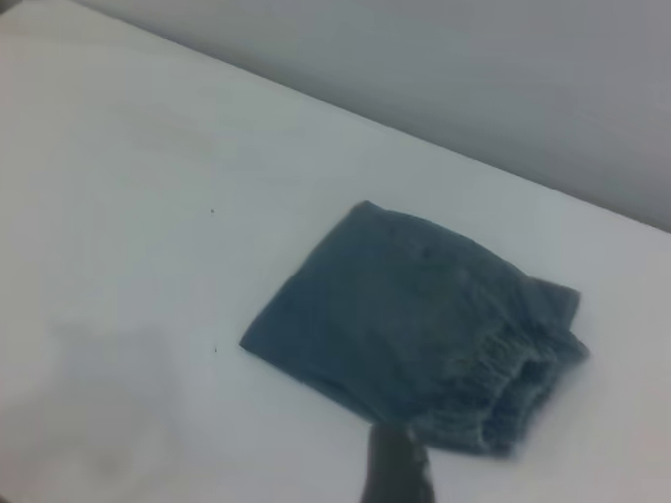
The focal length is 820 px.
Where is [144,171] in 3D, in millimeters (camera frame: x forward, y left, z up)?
(931, 219, 92)

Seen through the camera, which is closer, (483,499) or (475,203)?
(483,499)

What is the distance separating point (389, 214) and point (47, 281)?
1.156 ft

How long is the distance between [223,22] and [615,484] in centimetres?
72.0

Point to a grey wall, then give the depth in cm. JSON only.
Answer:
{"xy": [478, 39], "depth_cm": 87.0}

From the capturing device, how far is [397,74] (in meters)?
0.964

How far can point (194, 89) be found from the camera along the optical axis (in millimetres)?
1034

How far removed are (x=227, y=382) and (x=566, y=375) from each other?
301 mm

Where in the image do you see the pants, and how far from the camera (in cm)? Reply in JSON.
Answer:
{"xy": [410, 322], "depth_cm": 73.5}

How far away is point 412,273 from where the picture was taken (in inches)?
30.32

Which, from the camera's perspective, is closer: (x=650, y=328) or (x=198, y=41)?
(x=650, y=328)

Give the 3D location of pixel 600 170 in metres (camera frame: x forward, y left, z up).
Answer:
(0.910, -0.286, 0.088)

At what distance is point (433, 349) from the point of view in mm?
711

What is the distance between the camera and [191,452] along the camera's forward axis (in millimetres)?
689

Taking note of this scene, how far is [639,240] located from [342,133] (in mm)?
346

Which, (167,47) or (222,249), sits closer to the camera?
(222,249)

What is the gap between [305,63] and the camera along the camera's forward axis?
1029 millimetres

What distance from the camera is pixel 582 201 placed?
0.947 m

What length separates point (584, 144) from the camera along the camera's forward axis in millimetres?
895
